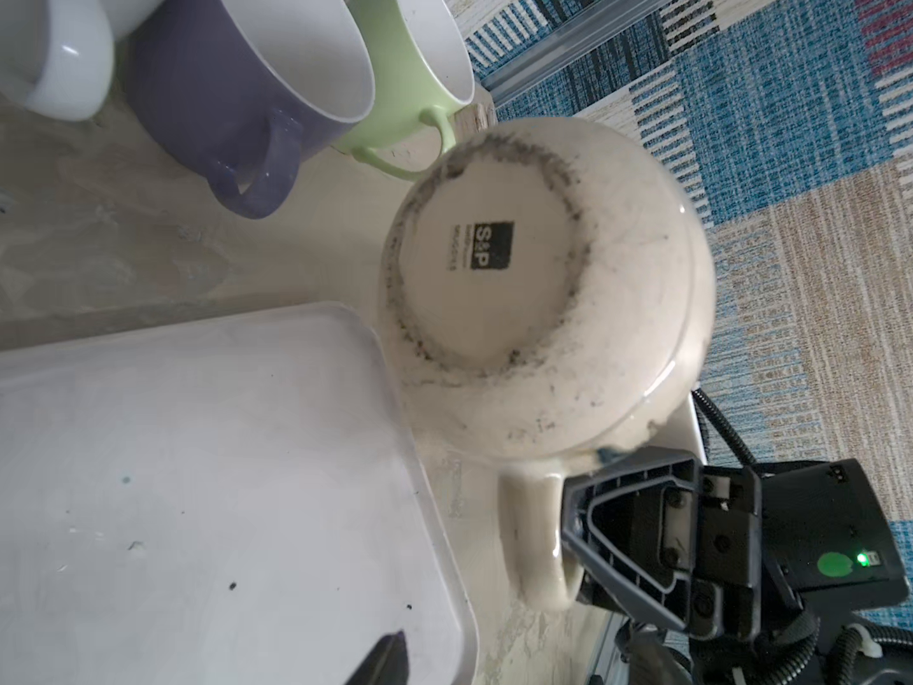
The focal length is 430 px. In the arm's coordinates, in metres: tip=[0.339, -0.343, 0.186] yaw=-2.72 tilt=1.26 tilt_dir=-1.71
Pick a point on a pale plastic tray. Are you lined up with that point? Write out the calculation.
Pale plastic tray: pixel (189, 536)
Going straight down, the gripper lands at: (155, 613)
Gap right in the picture ≈ 0.004 m
Gap up in the picture ≈ 0.028 m
Picture right, in the arm's axes = (cos(yaw), sin(yaw)) = (cos(-2.72), sin(-2.72)) = (-0.912, -0.409)
Picture up, in the arm's axes = (-sin(yaw), cos(yaw)) = (0.409, -0.912)
Move = gap right * picture right + gap up * picture up = 0.004 * (-0.912, -0.409) + 0.028 * (0.409, -0.912) = (0.008, -0.027) m
Goal = tip + move = (0.339, -0.343) + (0.008, -0.027) = (0.347, -0.370) m
Length of the move = sqrt(0.008^2 + (-0.027)^2) = 0.028 m
Lined up (within 0.02 m)? 0.028 >= 0.02, so no
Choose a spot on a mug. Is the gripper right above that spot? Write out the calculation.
Mug: pixel (545, 284)
Going straight down, the gripper lands at: (155, 613)
Gap right in the picture ≈ -0.022 m (measured parallel to the ground, though from here the point appears right of the landing spot)
Gap up in the picture ≈ 0.061 m
Picture right, in the arm's axes = (cos(yaw), sin(yaw)) = (cos(-2.72), sin(-2.72)) = (-0.912, -0.409)
Picture up, in the arm's axes = (-sin(yaw), cos(yaw)) = (0.409, -0.912)
Move = gap right * picture right + gap up * picture up = -0.022 * (-0.912, -0.409) + 0.061 * (0.409, -0.912) = (0.045, -0.047) m
Goal = tip + move = (0.339, -0.343) + (0.045, -0.047) = (0.384, -0.390) m
Length of the move = sqrt(0.045^2 + (-0.047)^2) = 0.065 m
Lined up (within 0.02 m)? 0.065 >= 0.02, so no
